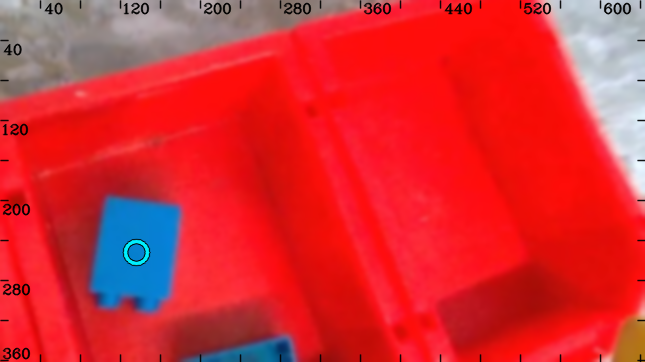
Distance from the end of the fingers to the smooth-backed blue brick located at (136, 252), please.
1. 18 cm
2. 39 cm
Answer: 1. 18 cm
